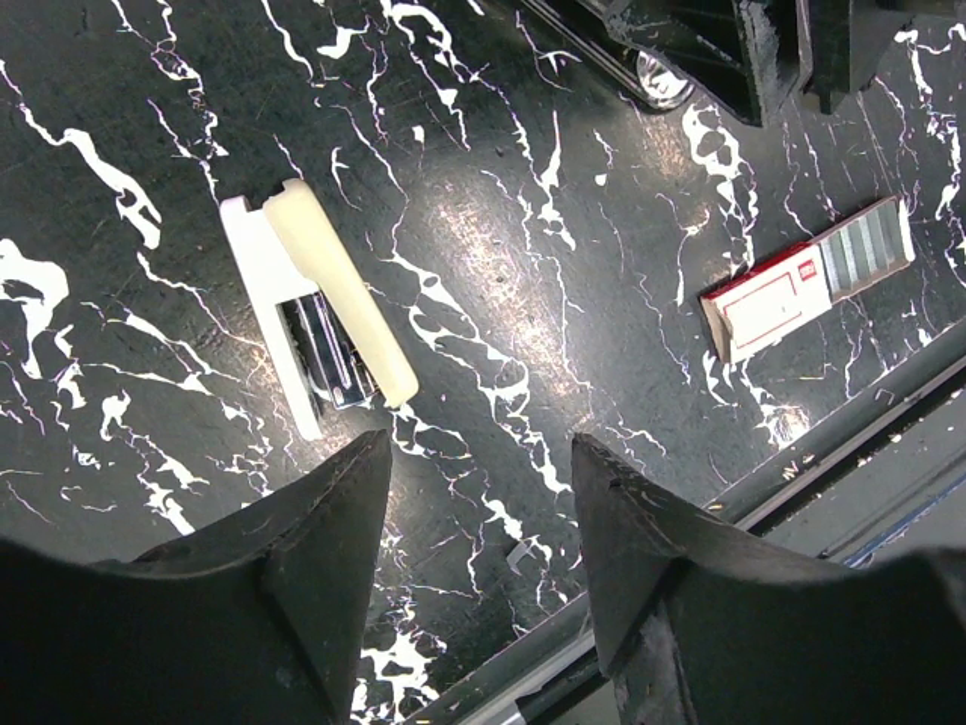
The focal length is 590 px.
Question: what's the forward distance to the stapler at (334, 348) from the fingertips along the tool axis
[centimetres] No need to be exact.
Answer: 9

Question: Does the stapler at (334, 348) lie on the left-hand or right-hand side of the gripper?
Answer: left

